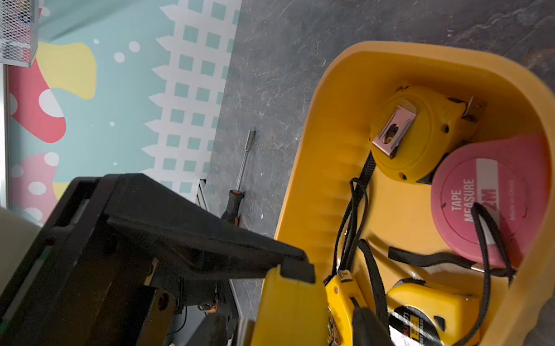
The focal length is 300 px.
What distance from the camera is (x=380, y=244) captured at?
238mm

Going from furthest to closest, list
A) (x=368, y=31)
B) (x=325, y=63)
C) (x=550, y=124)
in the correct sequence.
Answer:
(x=325, y=63)
(x=368, y=31)
(x=550, y=124)

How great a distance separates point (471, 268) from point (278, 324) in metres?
0.137

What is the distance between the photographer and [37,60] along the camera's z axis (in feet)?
1.998

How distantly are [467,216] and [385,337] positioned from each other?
107 millimetres

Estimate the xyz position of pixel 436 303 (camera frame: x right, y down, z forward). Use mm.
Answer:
(89, 68, 169)

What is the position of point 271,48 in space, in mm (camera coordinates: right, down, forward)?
(-9, -184, 475)

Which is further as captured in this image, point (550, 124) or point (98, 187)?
point (98, 187)

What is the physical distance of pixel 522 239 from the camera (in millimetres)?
135

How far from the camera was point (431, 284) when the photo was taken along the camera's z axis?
0.185 m

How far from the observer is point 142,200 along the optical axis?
130 mm

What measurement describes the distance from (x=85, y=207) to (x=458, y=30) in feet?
0.759

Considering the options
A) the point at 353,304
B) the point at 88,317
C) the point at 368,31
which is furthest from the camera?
the point at 368,31

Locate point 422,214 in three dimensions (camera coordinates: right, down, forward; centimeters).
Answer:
(10.0, 2.6, 20.6)

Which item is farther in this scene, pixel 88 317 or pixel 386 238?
pixel 386 238

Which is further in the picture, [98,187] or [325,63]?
[325,63]

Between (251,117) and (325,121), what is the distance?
31.9 centimetres

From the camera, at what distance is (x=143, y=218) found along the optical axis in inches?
4.96

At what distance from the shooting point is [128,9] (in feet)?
2.041

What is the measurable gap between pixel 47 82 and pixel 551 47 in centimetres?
77.9

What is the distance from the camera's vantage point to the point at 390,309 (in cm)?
19.3

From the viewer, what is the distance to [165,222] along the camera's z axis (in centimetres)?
12.6

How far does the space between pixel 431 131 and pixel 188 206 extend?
0.140 m
